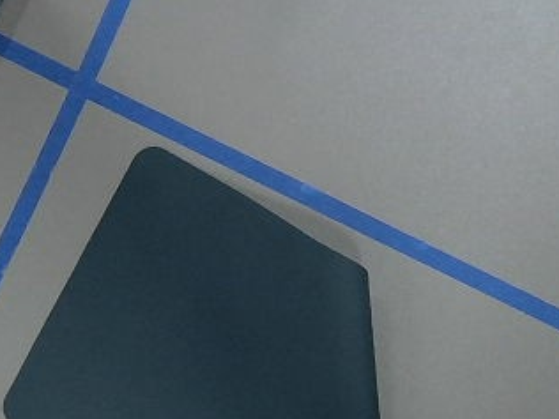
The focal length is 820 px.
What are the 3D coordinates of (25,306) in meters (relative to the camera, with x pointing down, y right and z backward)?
(0.050, -0.132, -0.412)

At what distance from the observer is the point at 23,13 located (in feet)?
1.349

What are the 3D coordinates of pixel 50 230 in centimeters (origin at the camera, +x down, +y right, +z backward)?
(1.1, -11.8, -41.3)

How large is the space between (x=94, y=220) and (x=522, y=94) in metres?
0.226

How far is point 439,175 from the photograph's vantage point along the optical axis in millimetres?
427

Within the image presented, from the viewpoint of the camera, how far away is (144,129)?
416mm

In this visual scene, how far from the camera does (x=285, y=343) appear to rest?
420mm

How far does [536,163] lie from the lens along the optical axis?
0.430m

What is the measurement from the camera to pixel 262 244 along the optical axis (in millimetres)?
419

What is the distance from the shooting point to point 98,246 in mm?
414

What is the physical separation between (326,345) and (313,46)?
152mm

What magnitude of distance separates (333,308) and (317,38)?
0.137 m

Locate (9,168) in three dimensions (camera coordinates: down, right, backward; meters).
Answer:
(-0.021, -0.138, -0.411)

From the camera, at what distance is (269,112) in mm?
420

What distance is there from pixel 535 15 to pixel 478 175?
84 mm

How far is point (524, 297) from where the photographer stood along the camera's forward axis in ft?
1.413

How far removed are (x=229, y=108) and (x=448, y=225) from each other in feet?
0.417

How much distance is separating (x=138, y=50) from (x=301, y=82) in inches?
3.29
